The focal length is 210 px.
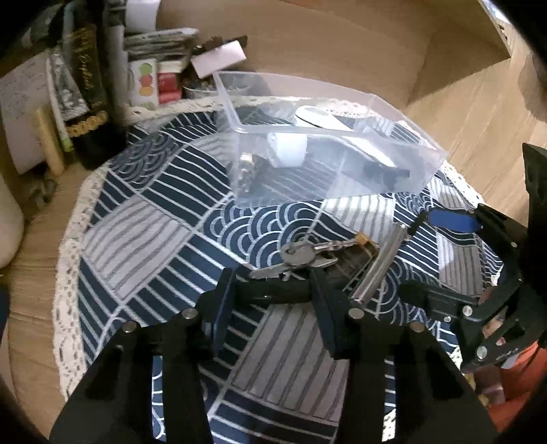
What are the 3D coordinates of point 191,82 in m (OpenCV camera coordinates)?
(-0.112, -0.191, 0.228)

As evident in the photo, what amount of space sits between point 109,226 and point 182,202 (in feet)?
0.215

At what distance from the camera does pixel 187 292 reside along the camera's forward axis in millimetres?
117

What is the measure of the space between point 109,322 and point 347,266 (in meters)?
0.163

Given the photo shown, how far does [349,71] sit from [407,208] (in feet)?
1.043

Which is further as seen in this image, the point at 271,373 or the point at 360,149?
the point at 360,149

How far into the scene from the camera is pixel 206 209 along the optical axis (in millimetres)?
158

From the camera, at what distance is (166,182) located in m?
0.168

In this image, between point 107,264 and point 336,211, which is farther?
point 336,211

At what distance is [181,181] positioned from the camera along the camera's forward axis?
0.170 meters

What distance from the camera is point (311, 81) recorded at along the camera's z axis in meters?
0.233

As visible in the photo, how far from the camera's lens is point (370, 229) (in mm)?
180

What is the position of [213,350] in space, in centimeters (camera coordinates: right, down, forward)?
(-2.1, 4.6, 6.2)

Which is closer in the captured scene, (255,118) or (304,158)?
(304,158)

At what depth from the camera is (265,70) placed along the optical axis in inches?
12.11

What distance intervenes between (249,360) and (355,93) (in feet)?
1.146

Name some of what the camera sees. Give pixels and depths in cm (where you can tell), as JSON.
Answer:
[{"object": "patterned cloth", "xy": [144, 239], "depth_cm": 13.1}, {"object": "small white block", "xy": [287, 150], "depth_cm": 12.9}, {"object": "clear plastic box", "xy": [236, 160]}, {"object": "counter", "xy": [27, 273]}]

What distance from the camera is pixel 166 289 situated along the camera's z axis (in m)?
0.114
